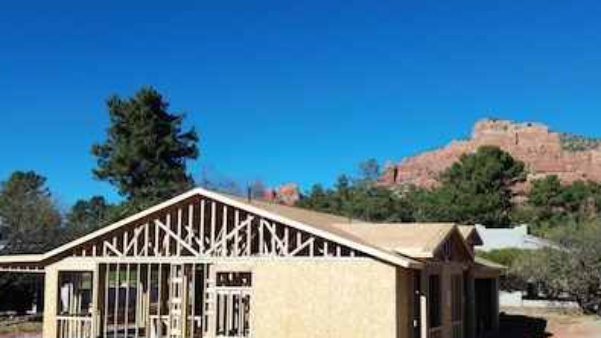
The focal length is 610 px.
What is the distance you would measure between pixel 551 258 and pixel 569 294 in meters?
2.03

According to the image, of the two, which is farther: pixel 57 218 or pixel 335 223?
pixel 57 218

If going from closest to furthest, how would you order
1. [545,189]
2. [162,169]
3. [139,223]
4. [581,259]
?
[139,223] < [581,259] < [162,169] < [545,189]

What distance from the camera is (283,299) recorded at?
14251 mm

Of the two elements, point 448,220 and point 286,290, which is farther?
point 448,220

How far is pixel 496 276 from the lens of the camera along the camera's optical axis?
21690mm

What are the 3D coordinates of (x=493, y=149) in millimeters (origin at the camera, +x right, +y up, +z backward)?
(15901, 1524, -50321)

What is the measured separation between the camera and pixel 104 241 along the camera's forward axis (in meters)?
17.4

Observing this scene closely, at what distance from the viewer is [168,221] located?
54.4ft

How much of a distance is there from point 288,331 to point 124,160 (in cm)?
3343

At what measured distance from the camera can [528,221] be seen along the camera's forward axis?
5321 cm

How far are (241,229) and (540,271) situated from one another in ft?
57.0

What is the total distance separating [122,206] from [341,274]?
32.9 m

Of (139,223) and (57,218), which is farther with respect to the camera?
(57,218)

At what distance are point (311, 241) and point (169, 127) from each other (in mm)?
34392

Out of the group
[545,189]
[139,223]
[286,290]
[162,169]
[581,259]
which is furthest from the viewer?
[545,189]

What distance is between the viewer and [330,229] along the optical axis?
15076 mm

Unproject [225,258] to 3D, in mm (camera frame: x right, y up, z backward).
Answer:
(-1885, -2258, -15321)

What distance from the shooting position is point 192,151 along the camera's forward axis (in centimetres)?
4745

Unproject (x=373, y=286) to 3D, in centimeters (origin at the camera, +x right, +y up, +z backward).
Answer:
(161, -261, -1332)

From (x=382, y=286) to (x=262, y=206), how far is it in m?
4.49

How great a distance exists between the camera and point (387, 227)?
16538mm

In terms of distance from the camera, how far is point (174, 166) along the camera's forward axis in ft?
152
